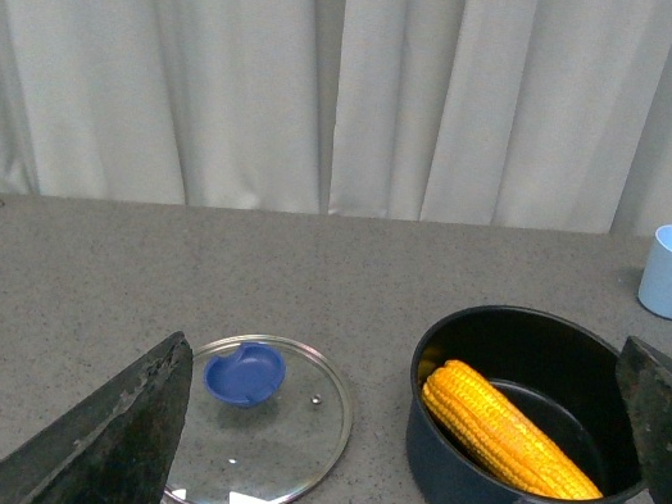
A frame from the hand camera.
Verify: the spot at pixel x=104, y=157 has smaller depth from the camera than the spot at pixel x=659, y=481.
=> No.
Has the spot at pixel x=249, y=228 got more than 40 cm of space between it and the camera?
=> Yes.
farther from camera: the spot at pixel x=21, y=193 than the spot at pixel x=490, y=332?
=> Yes.
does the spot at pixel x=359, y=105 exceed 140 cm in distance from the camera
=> No.
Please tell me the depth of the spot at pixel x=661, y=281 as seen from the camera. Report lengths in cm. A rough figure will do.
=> It's about 54 cm away.
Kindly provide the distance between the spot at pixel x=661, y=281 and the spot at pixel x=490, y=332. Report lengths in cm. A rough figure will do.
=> Just about 25 cm.
